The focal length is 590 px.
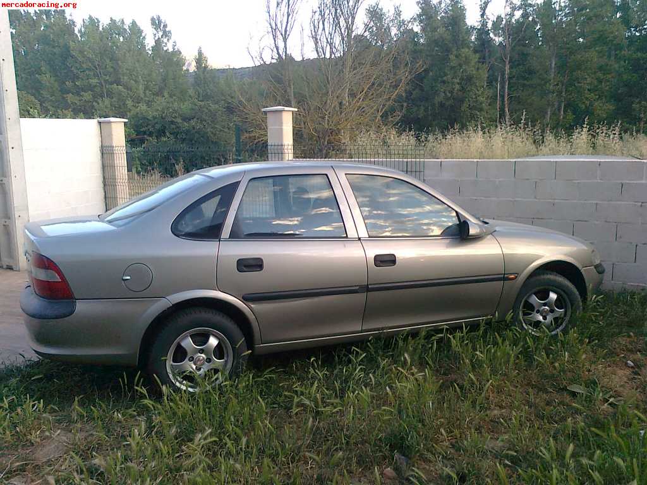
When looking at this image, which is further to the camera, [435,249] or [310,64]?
[310,64]

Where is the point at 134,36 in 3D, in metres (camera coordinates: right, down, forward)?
(-14.50, -15.82, 45.69)

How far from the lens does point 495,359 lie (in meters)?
4.37

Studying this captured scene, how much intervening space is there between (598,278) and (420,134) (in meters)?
13.5

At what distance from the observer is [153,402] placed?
3729 millimetres

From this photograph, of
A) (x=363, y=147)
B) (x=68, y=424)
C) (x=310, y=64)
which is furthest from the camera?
(x=310, y=64)

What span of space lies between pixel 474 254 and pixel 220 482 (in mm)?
2659

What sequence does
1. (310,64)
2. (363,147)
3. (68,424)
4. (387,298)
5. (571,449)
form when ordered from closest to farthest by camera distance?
(571,449)
(68,424)
(387,298)
(363,147)
(310,64)

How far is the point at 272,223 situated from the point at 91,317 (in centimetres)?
134

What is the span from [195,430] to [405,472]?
124 cm

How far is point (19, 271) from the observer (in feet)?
27.6

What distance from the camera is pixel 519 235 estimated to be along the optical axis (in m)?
5.00

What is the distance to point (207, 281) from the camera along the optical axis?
391 cm

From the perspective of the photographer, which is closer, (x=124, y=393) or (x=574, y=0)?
(x=124, y=393)

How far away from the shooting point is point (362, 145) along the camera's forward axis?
10.6 meters

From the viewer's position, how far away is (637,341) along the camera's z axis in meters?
5.13

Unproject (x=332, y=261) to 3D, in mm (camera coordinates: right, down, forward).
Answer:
(65, 138, 4242)

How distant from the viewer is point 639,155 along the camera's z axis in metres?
9.23

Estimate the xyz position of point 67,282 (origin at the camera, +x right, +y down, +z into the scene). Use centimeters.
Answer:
(-159, 25, 369)

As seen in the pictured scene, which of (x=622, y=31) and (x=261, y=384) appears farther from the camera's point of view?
(x=622, y=31)

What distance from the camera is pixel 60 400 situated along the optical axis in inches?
161

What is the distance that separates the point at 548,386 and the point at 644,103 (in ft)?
97.0

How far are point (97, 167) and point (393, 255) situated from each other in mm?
7702
